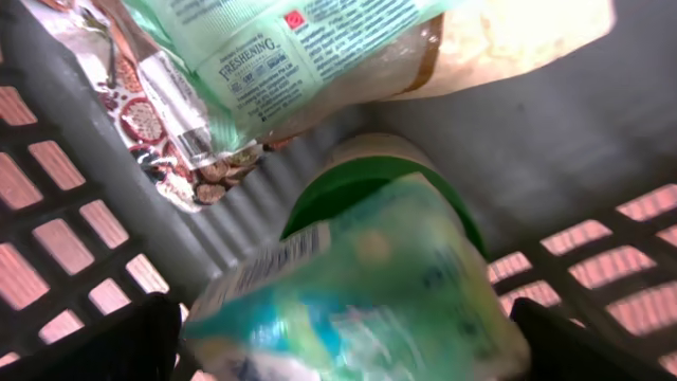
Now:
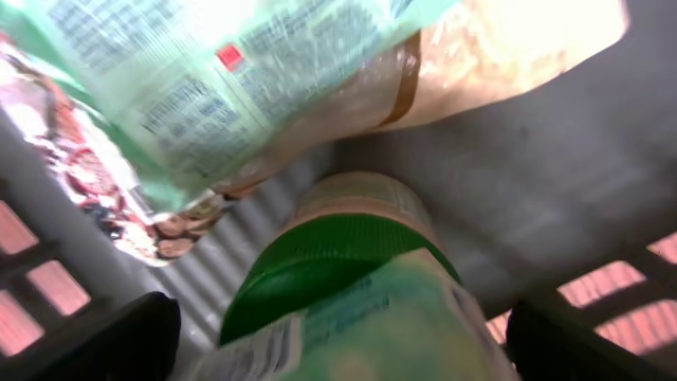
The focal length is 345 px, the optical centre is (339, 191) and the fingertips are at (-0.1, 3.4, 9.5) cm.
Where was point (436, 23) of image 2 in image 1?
[457, 8]
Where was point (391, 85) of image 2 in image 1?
[415, 58]
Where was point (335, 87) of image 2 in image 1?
[376, 54]
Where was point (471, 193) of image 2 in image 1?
[472, 159]
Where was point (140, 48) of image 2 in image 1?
[219, 4]
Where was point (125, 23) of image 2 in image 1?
out of view
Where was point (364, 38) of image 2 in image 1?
[403, 14]
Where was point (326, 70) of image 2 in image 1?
[371, 37]
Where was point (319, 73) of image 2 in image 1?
[366, 39]
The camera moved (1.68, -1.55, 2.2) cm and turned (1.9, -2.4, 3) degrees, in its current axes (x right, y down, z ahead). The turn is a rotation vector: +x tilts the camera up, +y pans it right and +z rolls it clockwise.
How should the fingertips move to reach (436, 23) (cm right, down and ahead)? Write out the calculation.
Match in image 1: (457, 8)
Lens distortion: small
Without the rotation = (457, 8) rotated by (-1.9, 2.4, -3) degrees = (462, 14)
Shift in x = 462 - 436 = 26 px
Pixels from centre = 462 - 339 = 123 px
Depth = (focal length * move right - pixels from centre * move ahead) / shift = (345 * 1.68 - 123 * 2.2) / 26 = (579.6 - 270.6) / 26 = 309 / 26 = 11.9 cm
Right of the camera = (x - centre x) * depth / focal length = (436 - 339) * 11.9 / 345 = 3.3 cm
Down from the camera = (y - centre y) * depth / focal length = (23 - 191) * 11.9 / 345 = -5.8 cm
Offset = (right, down, depth) - fingertips = (3.3, -5.8, 11.9) - (-0.1, 3.4, 9.5) = (3.4, -9.2, 2.4) cm
Between the fingers? no
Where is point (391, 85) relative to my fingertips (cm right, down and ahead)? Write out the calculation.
Match in image 1: (415, 58)
Lens distortion: small
Without the rotation = (415, 58) rotated by (-1.9, 2.4, -3) degrees = (422, 66)
Shift in x = 422 - 391 = 31 px
Pixels from centre = 422 - 339 = 83 px
Depth = (focal length * move right - pixels from centre * move ahead) / shift = (345 * 1.68 - 83 * 2.2) / 31 = (579.6 - 182.6) / 31 = 397 / 31 = 12.8 cm
Right of the camera = (x - centre x) * depth / focal length = (391 - 339) * 12.8 / 345 = 1.9 cm
Down from the camera = (y - centre y) * depth / focal length = (85 - 191) * 12.8 / 345 = -3.9 cm
Offset = (right, down, depth) - fingertips = (1.9, -3.9, 12.8) - (-0.1, 3.4, 9.5) = (2.0, -7.3, 3.3) cm
Between the fingers? no
